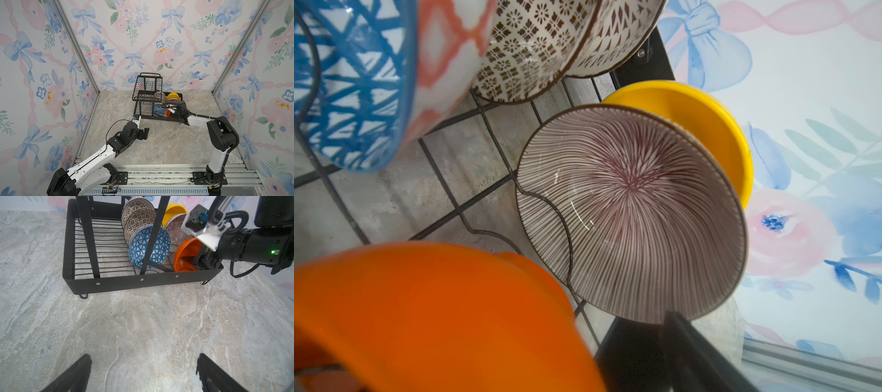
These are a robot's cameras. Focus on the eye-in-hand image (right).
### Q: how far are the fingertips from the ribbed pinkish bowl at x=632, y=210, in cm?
Something like 9.3 centimetres.

